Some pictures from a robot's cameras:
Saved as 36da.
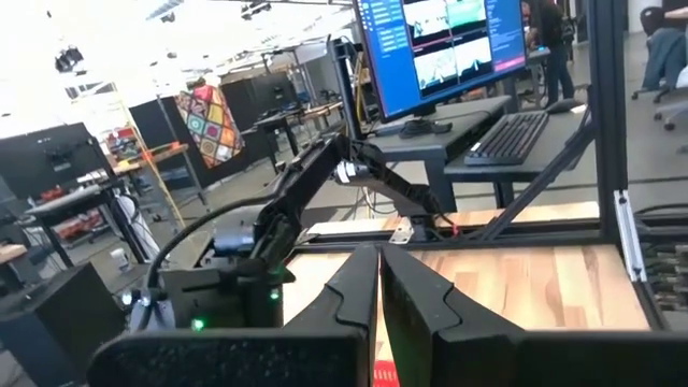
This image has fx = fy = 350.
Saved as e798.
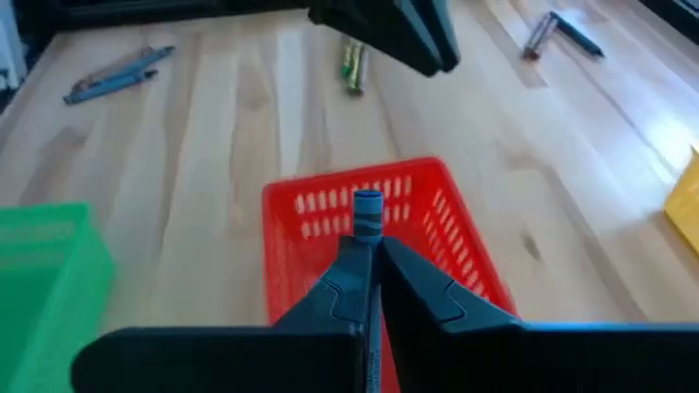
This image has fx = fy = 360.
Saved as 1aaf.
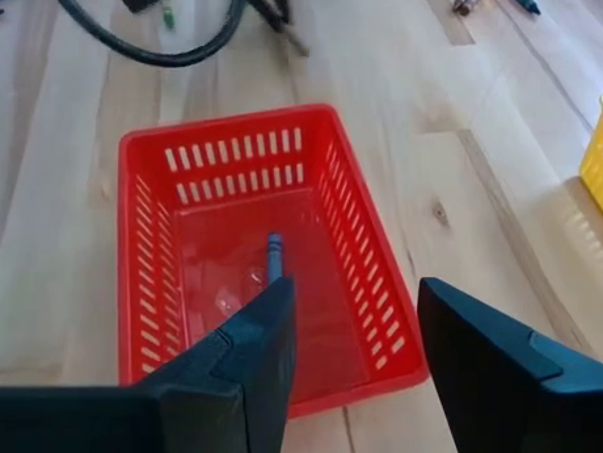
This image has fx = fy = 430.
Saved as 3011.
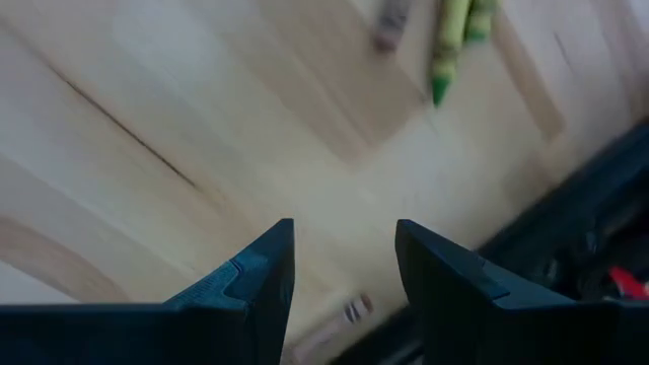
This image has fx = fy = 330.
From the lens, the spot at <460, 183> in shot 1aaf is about 0.28 meters away.
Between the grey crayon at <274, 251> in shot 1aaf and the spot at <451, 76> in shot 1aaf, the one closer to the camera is the grey crayon at <274, 251> in shot 1aaf.
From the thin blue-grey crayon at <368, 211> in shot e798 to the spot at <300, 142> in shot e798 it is 0.22 meters.
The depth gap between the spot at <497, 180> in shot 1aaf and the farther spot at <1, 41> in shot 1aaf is 0.08 meters.
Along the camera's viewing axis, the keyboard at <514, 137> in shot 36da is 1.07 meters out.
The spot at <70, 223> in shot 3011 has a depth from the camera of 0.15 meters.
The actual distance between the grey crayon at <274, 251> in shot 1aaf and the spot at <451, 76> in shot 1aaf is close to 0.21 meters.
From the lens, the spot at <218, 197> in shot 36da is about 5.10 meters away.
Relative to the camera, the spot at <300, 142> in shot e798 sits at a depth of 0.31 meters.
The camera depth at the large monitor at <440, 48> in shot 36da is 1.14 meters.
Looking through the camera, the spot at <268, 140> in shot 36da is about 4.89 meters away.
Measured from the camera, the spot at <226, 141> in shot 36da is 5.97 meters away.
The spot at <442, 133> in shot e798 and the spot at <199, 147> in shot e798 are 0.22 meters apart.
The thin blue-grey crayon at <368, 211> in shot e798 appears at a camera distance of 0.10 meters.
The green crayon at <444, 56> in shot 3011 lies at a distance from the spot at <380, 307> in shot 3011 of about 0.14 meters.
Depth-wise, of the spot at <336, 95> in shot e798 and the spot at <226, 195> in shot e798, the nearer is the spot at <226, 195> in shot e798.
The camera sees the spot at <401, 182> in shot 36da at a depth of 0.67 meters.
